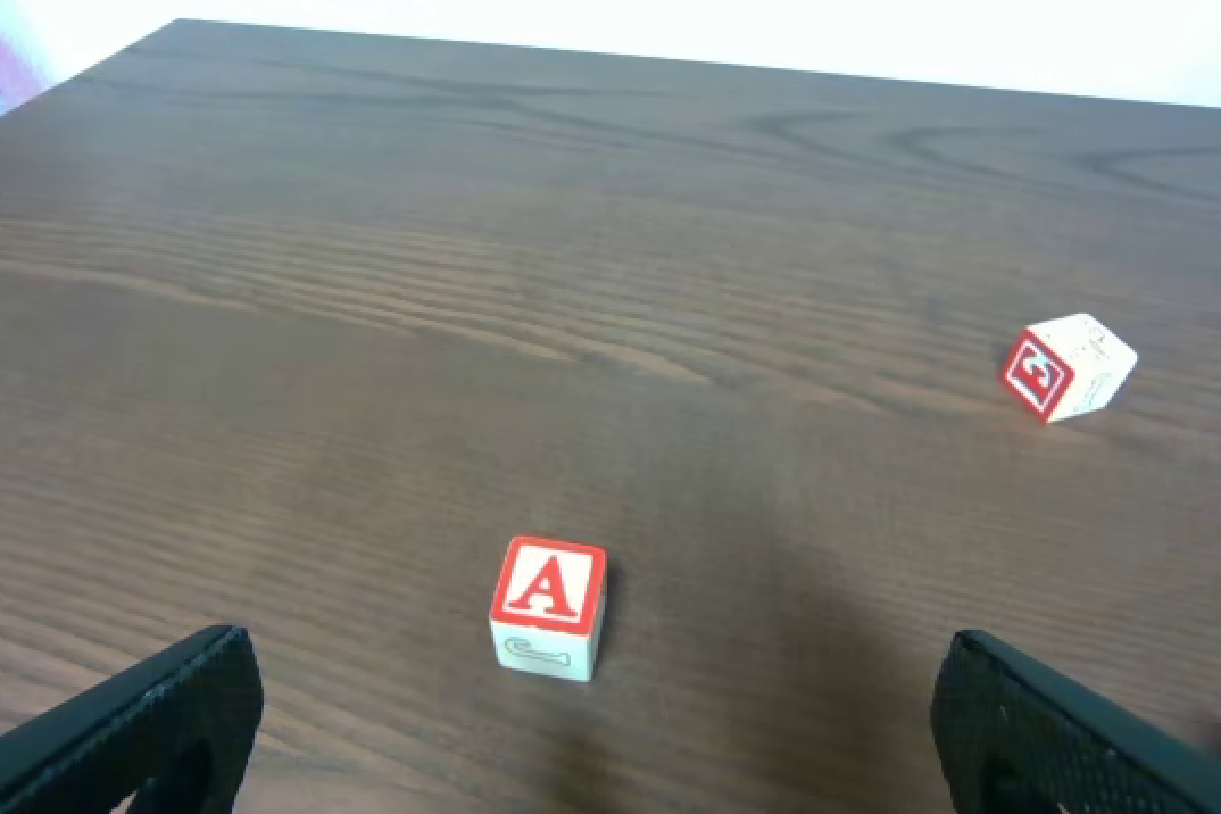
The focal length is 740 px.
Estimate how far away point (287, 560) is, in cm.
26.2
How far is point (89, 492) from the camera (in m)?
0.284
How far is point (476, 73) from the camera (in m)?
0.544
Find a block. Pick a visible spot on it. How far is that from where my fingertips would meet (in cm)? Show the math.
Where the fingertips would meet: at (582, 667), depth: about 9.5 cm
Block: at (546, 612), depth: about 21.3 cm
Ahead = object depth - fingertip depth = 21.3 - 9.5 = 11.8 cm
Right of the fingertips: about -1.1 cm
Down from the fingertips: about 2.6 cm
Distance = sqrt(ahead^2 + right^2 + down^2) = sqrt(11.8^2 + (-1.1)^2 + 2.6^2) = 12.1 cm
